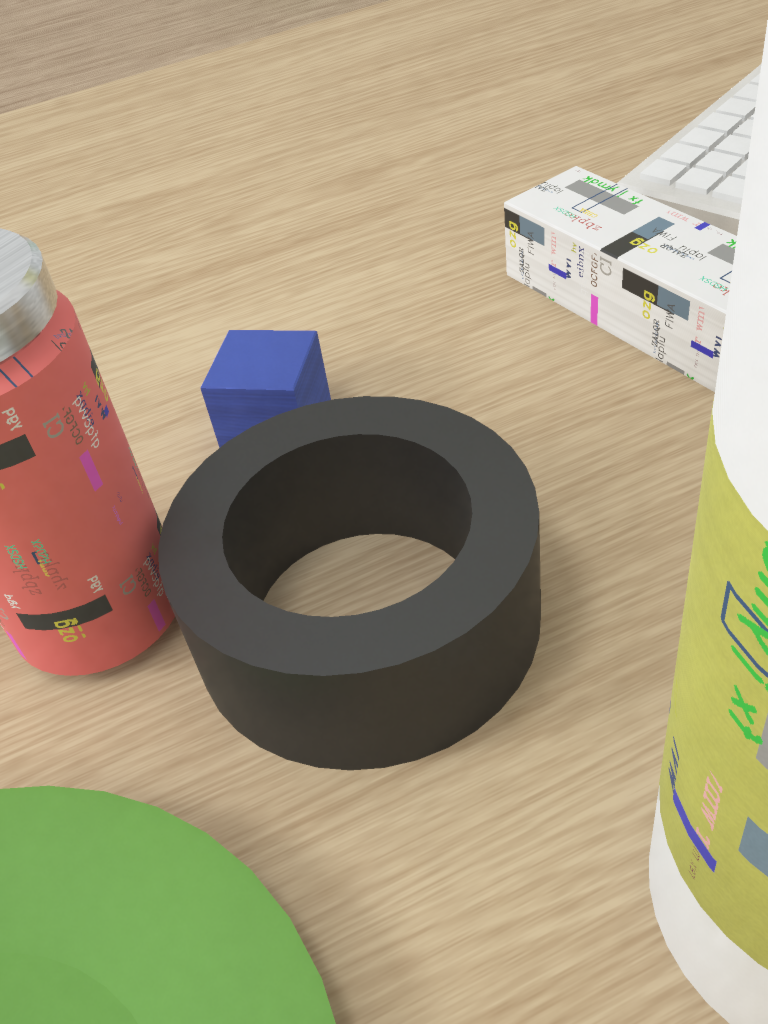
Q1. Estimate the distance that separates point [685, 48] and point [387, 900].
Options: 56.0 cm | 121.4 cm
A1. 56.0 cm

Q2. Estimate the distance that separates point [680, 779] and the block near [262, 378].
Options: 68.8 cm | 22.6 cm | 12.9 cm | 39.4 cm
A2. 22.6 cm

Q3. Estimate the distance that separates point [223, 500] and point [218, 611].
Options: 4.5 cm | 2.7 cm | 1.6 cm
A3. 4.5 cm

